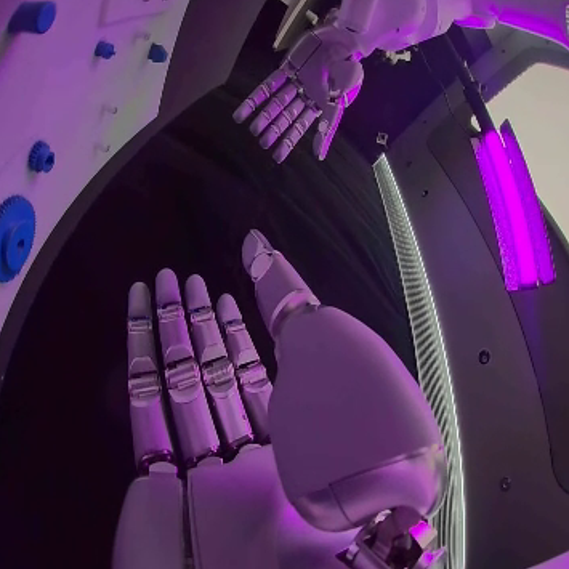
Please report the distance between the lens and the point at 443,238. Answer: Roughly 1.44 meters.
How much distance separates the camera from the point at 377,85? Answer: Roughly 2.13 meters.
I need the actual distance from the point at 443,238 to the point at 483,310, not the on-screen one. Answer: Roughly 0.62 meters.
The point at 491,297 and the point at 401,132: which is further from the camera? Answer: The point at 401,132.
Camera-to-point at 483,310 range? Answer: Roughly 0.99 meters.
